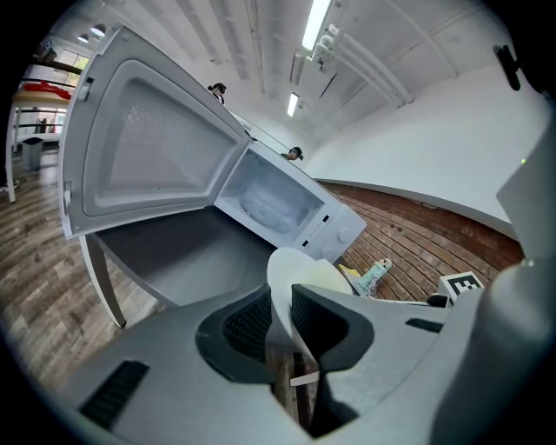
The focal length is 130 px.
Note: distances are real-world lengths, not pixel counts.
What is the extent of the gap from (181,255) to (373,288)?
886mm

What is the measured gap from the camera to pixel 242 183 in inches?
22.55

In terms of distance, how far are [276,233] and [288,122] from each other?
4.999 m

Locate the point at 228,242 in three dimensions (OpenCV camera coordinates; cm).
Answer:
(-12.4, 5.3, 30.9)

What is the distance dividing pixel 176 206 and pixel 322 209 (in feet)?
1.243

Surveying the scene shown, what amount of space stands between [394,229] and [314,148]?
444.5 cm

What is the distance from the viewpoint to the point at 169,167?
0.591ft

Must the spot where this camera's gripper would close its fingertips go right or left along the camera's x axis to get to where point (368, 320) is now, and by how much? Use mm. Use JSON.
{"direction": "right", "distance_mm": 37}

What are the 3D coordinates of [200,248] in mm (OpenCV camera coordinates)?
(-157, 54, 238)

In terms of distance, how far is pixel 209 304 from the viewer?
6.7 centimetres

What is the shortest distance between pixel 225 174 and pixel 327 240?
348mm

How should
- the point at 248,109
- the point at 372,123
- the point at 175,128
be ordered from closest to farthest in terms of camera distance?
the point at 175,128 → the point at 372,123 → the point at 248,109

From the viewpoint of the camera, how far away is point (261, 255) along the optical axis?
357 millimetres

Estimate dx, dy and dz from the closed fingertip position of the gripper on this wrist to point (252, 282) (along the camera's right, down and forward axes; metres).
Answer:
(-0.062, 0.073, 0.146)

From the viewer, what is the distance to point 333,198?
0.367 metres

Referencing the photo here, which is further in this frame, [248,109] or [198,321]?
[248,109]

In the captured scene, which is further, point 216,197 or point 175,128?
point 216,197

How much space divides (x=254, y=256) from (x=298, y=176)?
249 mm

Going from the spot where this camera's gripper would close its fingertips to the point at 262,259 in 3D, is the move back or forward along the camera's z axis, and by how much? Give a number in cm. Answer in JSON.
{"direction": "forward", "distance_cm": 23.6}

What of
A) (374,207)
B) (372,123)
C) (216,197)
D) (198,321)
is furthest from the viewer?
(372,123)

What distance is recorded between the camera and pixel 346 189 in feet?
5.033

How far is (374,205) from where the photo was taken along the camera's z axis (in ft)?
3.255

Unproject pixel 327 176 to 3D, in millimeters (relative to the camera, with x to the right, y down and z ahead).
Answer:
(807, -740, 2007)

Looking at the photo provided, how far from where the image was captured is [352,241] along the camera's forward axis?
1.203 feet

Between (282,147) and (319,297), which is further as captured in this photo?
(282,147)

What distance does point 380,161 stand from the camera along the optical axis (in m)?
1.007

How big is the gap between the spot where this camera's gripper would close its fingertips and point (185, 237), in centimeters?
23.1
